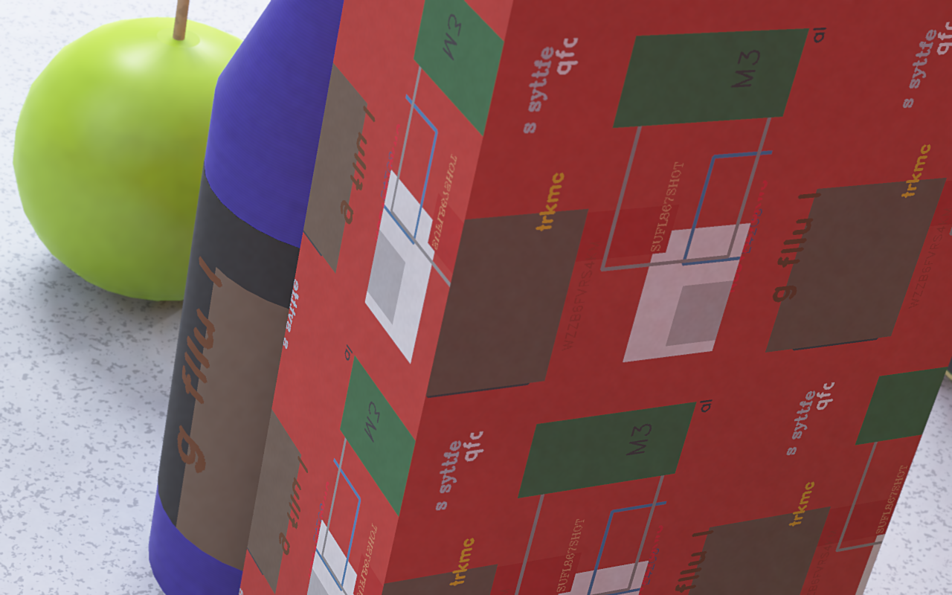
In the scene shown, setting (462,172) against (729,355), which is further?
(729,355)

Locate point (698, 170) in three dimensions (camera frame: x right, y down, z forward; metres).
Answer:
(0.029, -0.017, 0.286)

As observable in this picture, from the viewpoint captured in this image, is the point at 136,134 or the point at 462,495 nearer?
the point at 462,495

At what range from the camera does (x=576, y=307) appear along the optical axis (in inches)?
11.43

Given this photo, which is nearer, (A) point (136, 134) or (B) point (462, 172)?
(B) point (462, 172)

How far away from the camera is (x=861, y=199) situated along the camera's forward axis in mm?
304

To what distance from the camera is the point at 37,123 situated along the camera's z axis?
426mm

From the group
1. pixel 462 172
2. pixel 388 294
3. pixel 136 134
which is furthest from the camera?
pixel 136 134

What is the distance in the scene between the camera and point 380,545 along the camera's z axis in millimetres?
304

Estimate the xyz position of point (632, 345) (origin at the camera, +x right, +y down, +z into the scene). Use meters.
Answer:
(0.021, 0.007, 0.299)

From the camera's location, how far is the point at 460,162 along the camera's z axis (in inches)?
10.72

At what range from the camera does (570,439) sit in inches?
11.99

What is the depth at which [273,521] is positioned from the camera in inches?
13.27

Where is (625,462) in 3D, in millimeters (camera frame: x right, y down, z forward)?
(21, 24, 312)

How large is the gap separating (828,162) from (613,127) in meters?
0.037

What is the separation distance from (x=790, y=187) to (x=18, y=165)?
191mm

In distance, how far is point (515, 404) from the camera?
295 mm

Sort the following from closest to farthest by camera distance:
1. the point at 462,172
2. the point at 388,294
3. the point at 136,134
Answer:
the point at 462,172, the point at 388,294, the point at 136,134

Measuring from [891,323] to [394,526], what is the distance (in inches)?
3.18

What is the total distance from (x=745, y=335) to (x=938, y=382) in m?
0.043

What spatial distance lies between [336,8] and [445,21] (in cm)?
5.0

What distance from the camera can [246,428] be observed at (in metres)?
0.347
